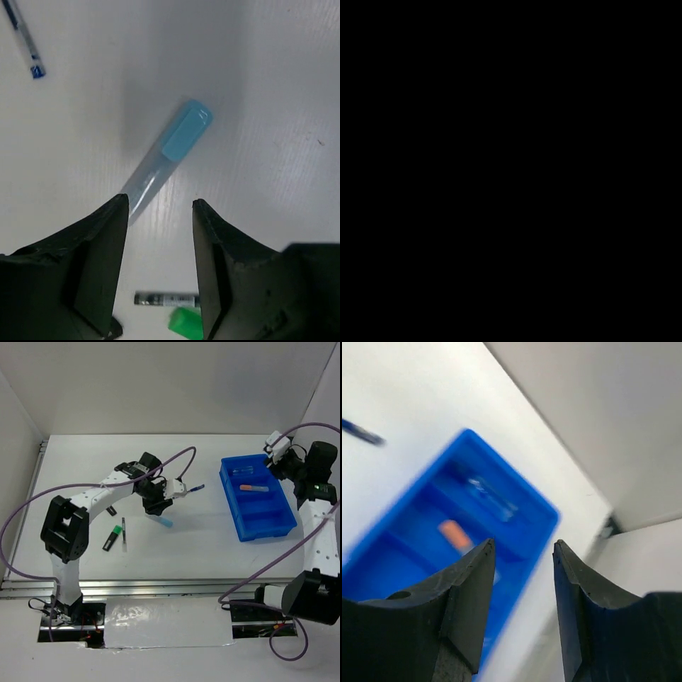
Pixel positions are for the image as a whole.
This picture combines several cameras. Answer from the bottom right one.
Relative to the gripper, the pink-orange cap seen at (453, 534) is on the left.
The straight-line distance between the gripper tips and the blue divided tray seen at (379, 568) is two hundred eighty-seven millimetres.
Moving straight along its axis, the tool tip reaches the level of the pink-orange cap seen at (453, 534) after one hundred forty-eight millimetres.
